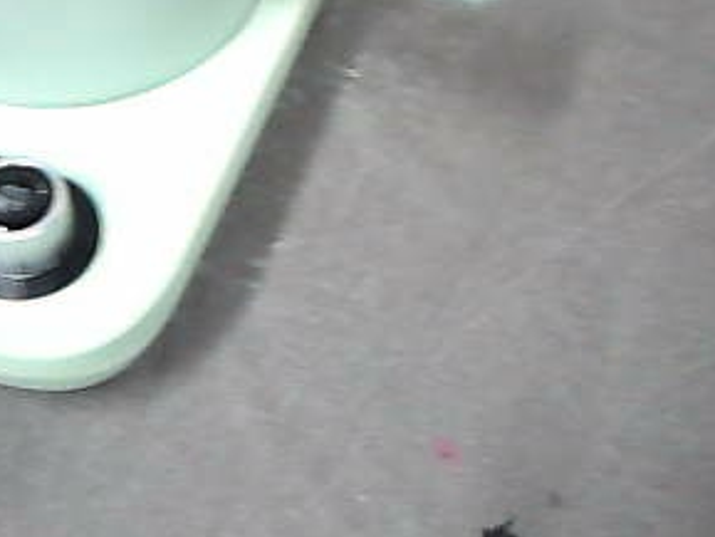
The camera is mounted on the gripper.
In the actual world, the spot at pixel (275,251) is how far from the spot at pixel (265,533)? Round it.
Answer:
0.11 meters
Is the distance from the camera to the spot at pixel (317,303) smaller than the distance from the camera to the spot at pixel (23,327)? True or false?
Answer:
false
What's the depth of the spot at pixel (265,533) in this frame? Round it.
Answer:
0.35 meters
